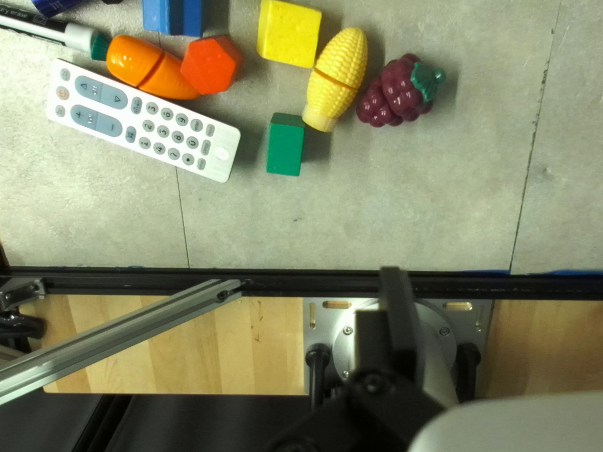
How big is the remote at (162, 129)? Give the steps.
True span ≈ 14.9 cm
Edge pixels: (50, 87), (234, 156)
Apparent span = √((234 − 50)² + (156 − 87)²) = 197 px
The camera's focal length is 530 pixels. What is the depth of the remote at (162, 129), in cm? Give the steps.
Depth = focal length × true span ÷ apparent span = 530 × 14.9 ÷ 197 = 40.1 cm
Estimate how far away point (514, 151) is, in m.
0.46
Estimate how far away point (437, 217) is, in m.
0.48
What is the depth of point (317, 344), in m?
0.55
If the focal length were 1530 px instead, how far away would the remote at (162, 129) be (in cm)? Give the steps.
Depth = focal length × true span ÷ apparent span = 1530 × 14.9 ÷ 197 = 115.7 cm
